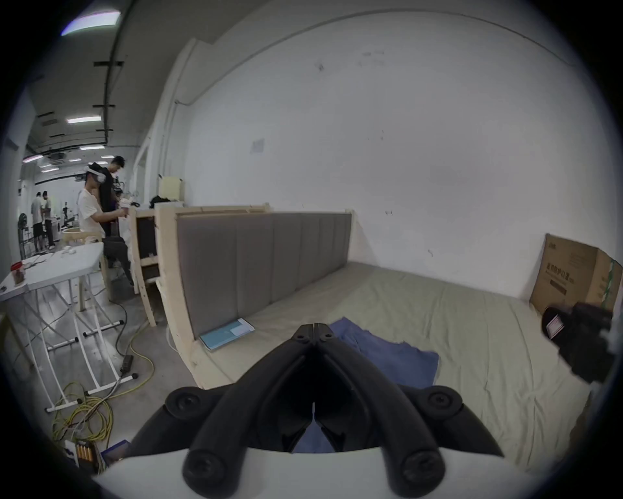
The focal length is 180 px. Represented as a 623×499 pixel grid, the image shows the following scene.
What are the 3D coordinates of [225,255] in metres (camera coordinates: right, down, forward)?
(-0.241, 0.014, 0.484)

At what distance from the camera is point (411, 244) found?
1.137 meters

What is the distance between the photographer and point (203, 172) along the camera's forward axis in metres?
2.419

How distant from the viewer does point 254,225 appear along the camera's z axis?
0.556 metres

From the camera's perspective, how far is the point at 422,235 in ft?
3.559

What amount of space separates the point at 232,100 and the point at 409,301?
305.5 cm

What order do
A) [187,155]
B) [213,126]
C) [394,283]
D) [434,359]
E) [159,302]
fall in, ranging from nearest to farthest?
[434,359] → [394,283] → [159,302] → [213,126] → [187,155]

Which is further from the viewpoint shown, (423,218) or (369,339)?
(423,218)

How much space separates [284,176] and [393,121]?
3.432 feet

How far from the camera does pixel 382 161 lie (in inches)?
44.87

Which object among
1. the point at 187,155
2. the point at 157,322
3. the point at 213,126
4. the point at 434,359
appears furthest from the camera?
the point at 187,155

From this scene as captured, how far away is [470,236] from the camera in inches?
35.53

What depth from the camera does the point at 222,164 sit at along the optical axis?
2114 mm

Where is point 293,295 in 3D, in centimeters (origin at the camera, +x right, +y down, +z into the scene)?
(-7.7, 19.5, 78.1)

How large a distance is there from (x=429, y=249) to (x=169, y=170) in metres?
4.444

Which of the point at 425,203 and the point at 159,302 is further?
the point at 159,302

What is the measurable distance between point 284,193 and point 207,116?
241.8 centimetres

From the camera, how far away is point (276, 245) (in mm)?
658

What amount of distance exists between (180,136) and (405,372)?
4842 mm

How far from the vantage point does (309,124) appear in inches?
54.13

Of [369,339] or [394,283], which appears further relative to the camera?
[394,283]

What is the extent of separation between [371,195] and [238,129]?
6.027ft

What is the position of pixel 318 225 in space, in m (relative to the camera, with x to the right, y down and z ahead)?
(0.034, -0.122, 0.890)
